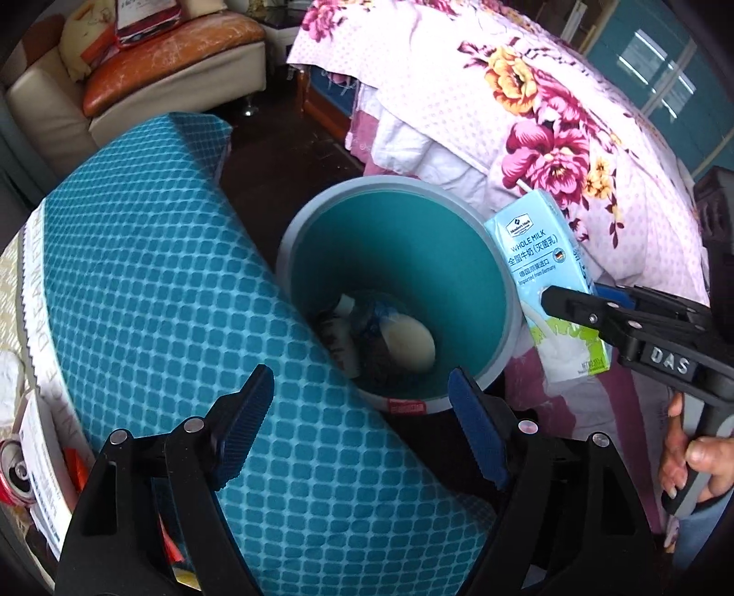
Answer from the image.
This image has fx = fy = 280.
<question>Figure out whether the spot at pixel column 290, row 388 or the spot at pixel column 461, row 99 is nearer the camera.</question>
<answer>spot at pixel column 290, row 388</answer>
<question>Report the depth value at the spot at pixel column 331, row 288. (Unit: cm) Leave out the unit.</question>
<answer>39.1</answer>
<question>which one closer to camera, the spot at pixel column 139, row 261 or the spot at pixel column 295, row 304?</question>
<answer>spot at pixel column 139, row 261</answer>
